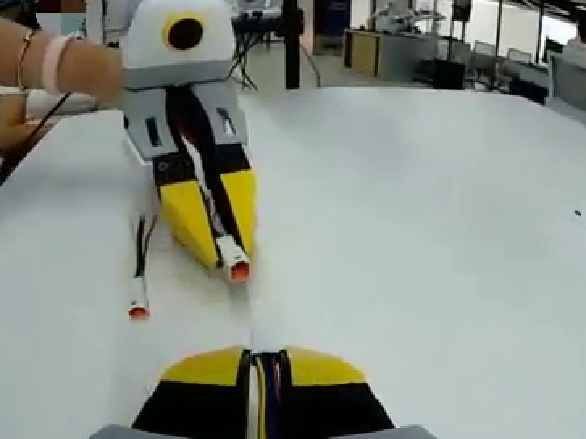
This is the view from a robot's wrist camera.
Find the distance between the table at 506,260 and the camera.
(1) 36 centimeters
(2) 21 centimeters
2
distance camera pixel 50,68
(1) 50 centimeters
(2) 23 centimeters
2
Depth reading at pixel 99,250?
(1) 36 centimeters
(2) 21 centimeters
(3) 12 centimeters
2
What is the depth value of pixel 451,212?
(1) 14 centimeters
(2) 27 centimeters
2
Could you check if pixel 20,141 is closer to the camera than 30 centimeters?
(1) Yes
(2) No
2
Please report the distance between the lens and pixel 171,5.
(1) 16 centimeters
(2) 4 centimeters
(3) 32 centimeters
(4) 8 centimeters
1
